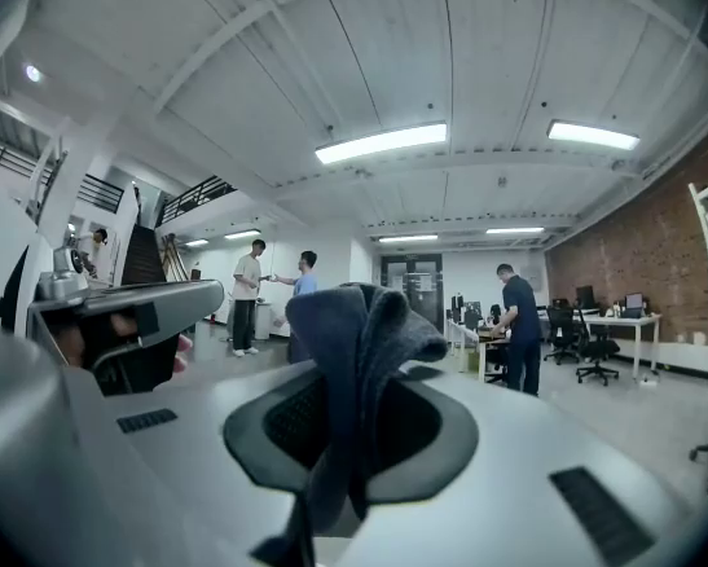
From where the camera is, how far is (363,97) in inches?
51.56

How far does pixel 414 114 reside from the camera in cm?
144.6

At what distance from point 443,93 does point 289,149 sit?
1.84 m

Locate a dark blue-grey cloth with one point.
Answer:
[352, 352]

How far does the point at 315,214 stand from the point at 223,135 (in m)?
2.33

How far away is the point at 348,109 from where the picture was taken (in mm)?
1449

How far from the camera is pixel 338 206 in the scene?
137.55 inches

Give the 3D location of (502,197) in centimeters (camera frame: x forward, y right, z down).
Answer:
(268.5, 260.2, -143.9)

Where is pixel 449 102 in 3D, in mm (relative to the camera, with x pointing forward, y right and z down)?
(1239, 895, -1640)

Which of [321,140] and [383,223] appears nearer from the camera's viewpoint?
[321,140]

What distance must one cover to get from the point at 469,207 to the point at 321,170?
2776mm

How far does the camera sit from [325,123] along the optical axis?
5.336ft

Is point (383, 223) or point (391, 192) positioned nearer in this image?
point (391, 192)

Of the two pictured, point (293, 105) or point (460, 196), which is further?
point (460, 196)

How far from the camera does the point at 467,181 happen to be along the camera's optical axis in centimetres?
245.5

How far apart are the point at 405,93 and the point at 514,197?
8.983 ft

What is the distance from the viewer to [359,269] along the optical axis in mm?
4110

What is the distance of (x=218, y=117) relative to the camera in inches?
54.95
